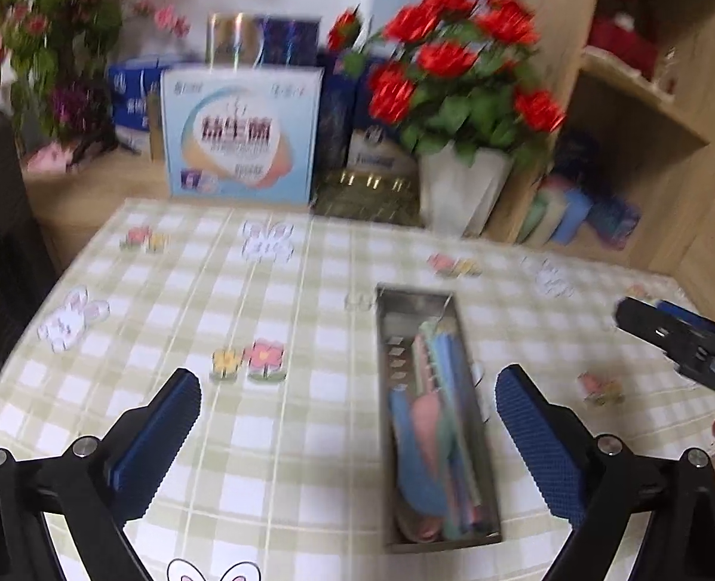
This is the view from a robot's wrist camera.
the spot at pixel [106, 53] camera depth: 23.8 inches
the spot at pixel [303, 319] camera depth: 16.5 inches
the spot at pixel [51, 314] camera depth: 13.3 inches
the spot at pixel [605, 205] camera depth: 29.2 inches
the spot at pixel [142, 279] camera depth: 16.4 inches
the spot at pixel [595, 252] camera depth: 28.0 inches
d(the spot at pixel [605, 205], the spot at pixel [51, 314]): 43.2 inches
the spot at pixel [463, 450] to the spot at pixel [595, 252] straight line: 25.3 inches
